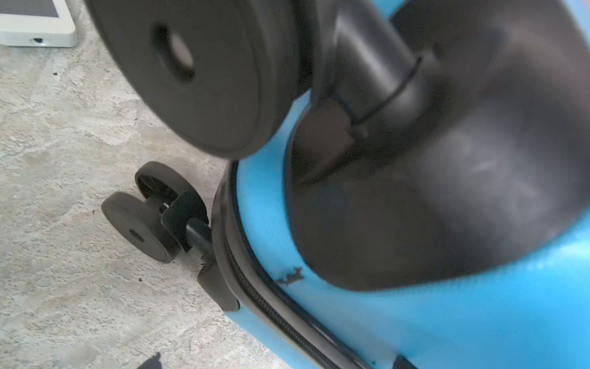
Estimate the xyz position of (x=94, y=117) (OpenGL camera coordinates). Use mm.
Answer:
(-168, 52, -221)

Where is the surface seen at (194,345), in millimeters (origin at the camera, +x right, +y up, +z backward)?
(-78, -117, -189)

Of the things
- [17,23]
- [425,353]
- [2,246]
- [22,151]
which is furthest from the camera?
[17,23]

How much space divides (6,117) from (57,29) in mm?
79

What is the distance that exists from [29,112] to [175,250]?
0.15 metres

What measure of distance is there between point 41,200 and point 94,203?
0.03 m

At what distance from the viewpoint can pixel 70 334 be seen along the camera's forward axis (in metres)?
0.16

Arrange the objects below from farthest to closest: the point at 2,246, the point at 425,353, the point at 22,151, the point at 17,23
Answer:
the point at 17,23
the point at 22,151
the point at 2,246
the point at 425,353

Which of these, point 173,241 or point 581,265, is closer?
point 581,265

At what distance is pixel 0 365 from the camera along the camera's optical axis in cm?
13.5

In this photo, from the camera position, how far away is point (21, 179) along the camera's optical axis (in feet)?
0.58

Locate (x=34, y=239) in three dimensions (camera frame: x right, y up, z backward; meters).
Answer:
(-0.177, -0.034, -0.168)

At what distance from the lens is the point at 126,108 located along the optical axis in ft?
0.78

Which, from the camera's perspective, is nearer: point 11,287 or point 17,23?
point 11,287

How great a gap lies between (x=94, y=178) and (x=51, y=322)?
99mm

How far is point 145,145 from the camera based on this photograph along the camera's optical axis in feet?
0.77

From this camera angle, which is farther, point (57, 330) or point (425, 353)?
point (57, 330)

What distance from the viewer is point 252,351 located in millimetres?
209

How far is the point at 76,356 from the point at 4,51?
223 mm

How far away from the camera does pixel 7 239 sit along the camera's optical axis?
0.527 ft

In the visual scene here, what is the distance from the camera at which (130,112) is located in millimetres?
239

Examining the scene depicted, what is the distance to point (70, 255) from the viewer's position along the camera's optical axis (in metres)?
0.17

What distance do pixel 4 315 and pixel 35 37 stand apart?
196 mm
